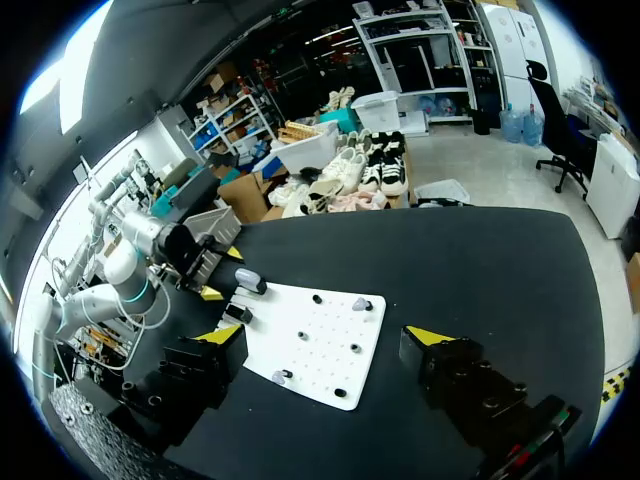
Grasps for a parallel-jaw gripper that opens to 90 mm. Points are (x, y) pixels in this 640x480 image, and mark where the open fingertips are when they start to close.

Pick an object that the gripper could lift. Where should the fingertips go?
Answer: [[230, 324], [253, 308]]

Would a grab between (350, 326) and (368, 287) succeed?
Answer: Yes

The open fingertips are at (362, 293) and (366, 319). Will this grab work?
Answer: Yes

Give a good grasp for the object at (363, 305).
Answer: [[363, 317], [364, 294]]

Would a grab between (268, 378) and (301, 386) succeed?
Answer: Yes

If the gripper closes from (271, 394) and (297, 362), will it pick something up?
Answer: Yes

